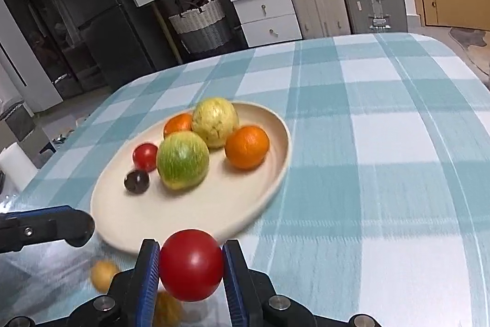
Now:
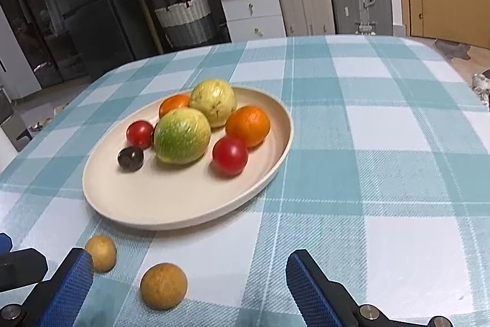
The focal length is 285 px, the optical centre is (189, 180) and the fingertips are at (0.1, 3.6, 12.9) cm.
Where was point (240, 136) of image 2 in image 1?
[238, 157]
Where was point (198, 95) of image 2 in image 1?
[199, 115]
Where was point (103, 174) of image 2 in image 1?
[110, 199]
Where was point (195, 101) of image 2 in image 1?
[196, 122]
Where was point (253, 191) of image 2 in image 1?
[250, 214]
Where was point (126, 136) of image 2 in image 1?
[132, 158]
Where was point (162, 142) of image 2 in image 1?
[163, 166]
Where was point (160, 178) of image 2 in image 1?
[162, 202]
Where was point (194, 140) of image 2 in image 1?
[192, 165]
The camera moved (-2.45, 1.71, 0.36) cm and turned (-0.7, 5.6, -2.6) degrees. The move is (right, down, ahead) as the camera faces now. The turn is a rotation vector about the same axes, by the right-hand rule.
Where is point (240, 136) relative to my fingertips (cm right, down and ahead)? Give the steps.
Same point in image 1: (238, 157)
Lens distortion: small
With the camera's turn undone = (238, 157) rotated by (0.7, -5.6, 2.6) degrees = (211, 155)
Shift in x = 211 - 240 = -29 px
Pixels from centre = 211 - 189 = 22 px
Depth = (focal length * move right - pixels from centre * move ahead) / shift = (285 * (-2.45) - 22 * 0.36) / (-29) = (-698.25 - 7.92) / (-29) = -706.17 / (-29) = 24.4 cm
Right of the camera = (x - centre x) * depth / focal length = (240 - 189) * 24.4 / 285 = 4.4 cm
Down from the camera = (y - centre y) * depth / focal length = (136 - 180) * 24.4 / 285 = -3.8 cm
From the fingertips = (right, down, depth) - fingertips = (4.4, -3.8, 24.4) - (0.1, 3.6, 12.9) = (4.3, -7.4, 11.5) cm
Would the fingertips close on that exact spot? no
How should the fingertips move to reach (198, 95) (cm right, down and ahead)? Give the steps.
Same point in image 1: (199, 115)
Lens distortion: small
With the camera's turn undone = (199, 115) rotated by (0.7, -5.6, 2.6) degrees = (174, 111)
Shift in x = 174 - 198 = -24 px
Pixels from centre = 174 - 189 = -15 px
Depth = (focal length * move right - pixels from centre * move ahead) / shift = (285 * (-2.45) - (-15) * 0.36) / (-24) = (-698.25 - (-5.4)) / (-24) = -692.85 / (-24) = 28.9 cm
Right of the camera ~ 0.9 cm
Down from the camera ~ -8.9 cm
From the fingertips = (right, down, depth) - fingertips = (0.9, -8.9, 28.9) - (0.1, 3.6, 12.9) = (0.8, -12.5, 16.0) cm
Would the fingertips close on that exact spot? no
